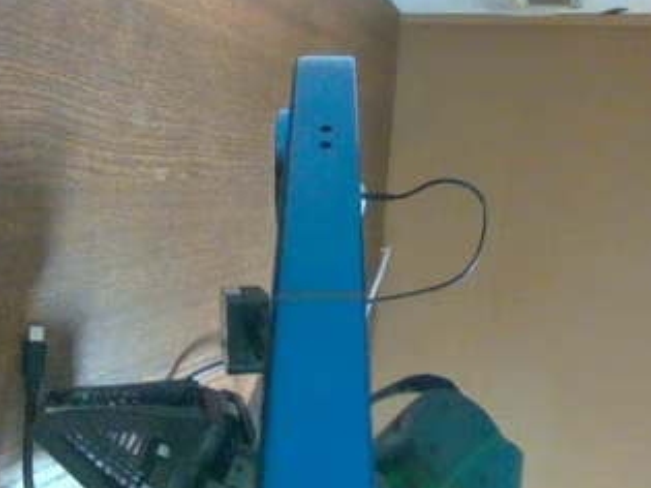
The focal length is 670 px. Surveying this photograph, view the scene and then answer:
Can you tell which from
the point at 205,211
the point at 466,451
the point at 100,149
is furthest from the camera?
the point at 205,211

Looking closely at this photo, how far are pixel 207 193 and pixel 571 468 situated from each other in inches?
30.37

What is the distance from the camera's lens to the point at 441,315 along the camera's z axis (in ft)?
3.460

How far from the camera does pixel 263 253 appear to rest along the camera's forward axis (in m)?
0.615

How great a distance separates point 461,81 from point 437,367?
44.5 cm

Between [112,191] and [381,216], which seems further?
[381,216]

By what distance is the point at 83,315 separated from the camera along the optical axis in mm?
377

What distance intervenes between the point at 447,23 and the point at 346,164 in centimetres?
100.2

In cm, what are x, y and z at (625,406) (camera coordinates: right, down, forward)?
(43.8, 23.7, 96.4)

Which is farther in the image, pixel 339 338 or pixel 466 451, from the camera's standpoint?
pixel 466 451

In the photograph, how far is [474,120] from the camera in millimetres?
1026

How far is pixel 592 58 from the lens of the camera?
0.967 metres

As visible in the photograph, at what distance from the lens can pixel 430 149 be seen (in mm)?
1051

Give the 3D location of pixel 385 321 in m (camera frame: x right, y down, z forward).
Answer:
(0.097, 0.126, 1.089)

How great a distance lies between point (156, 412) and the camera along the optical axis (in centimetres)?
31.5

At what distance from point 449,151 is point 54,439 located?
0.828 meters

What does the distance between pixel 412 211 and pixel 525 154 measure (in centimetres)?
19.3

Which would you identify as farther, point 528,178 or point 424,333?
point 424,333

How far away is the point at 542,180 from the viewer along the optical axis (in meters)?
0.992

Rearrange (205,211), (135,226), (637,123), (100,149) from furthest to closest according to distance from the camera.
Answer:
(637,123) → (205,211) → (135,226) → (100,149)

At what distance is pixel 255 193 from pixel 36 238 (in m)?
0.264

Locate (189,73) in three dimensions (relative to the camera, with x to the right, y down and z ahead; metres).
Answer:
(-0.093, -0.116, 0.461)

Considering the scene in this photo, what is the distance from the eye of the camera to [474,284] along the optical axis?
1033 millimetres
